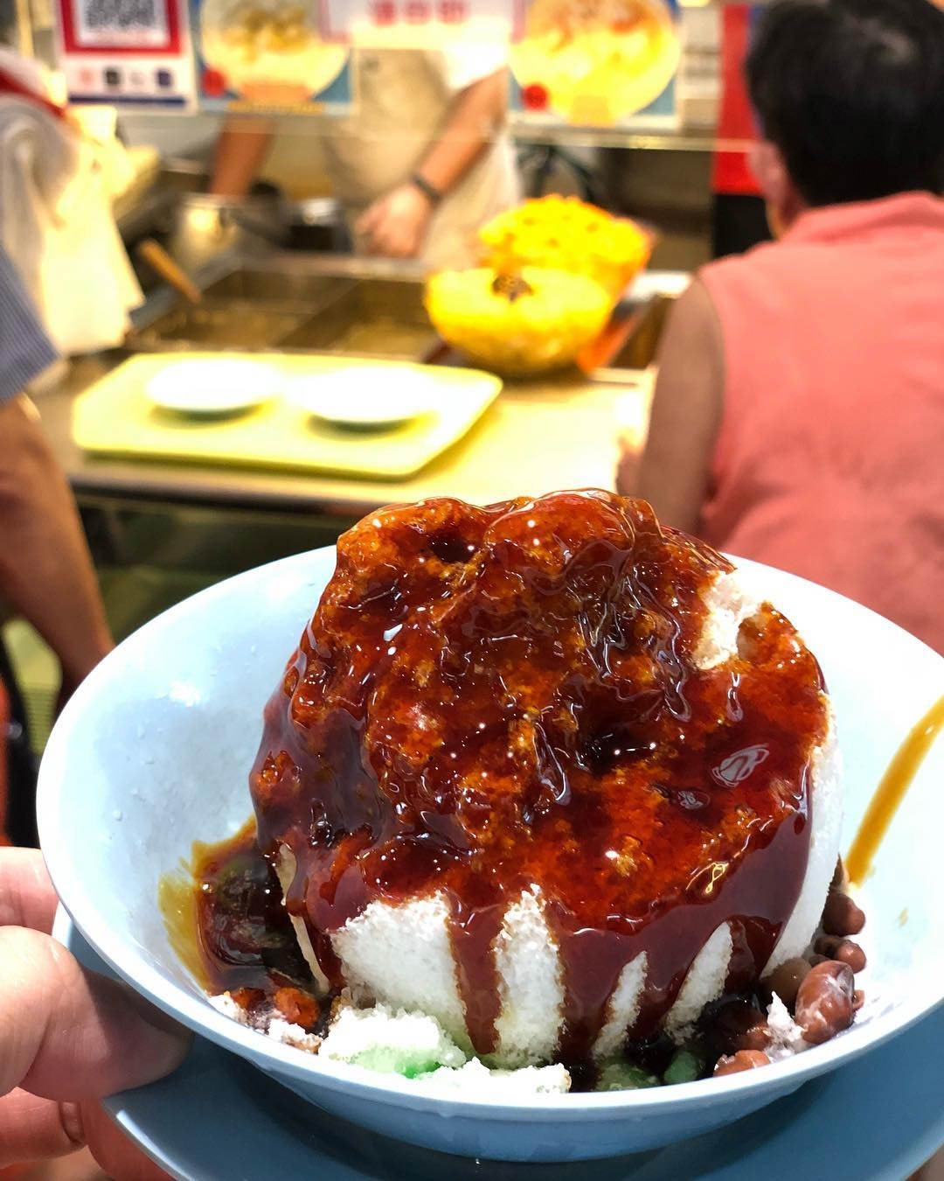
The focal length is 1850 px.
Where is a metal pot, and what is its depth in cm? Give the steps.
Position in the image: (228, 226)
Opposite edges: (169, 236), (292, 213)
Size in the image = √((292 − 169)² + (236 − 213)²) = 125 px
Actual size ≈ 14.4 cm
Depth = focal length × actual size / size in the image = 1850 × 14.4 / 125 = 213.1 cm
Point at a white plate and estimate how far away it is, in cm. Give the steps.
Position in the image: (368, 394)
Opposite edges: (289, 395), (444, 394)
Size in the image = √((444 − 289)² + (395 − 394)²) = 155 px
Actual size ≈ 14.7 cm
Depth = focal length × actual size / size in the image = 1850 × 14.7 / 155 = 175.5 cm
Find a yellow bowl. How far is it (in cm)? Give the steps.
Position in the image: (517, 317)
Opposite edges: (427, 310), (607, 319)
Size in the image = √((607 − 427)² + (319 − 310)²) = 180 px
Actual size ≈ 17.7 cm
Depth = focal length × actual size / size in the image = 1850 × 17.7 / 180 = 181.9 cm
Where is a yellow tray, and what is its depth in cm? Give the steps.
Position in the image: (277, 421)
Opposite edges: (72, 421), (475, 421)
Size in the image = 475 − 72 = 403 px
Actual size ≈ 37.7 cm
Depth = focal length × actual size / size in the image = 1850 × 37.7 / 403 = 173.1 cm
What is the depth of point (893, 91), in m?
1.570
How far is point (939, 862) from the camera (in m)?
1.015
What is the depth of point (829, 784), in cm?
99.5
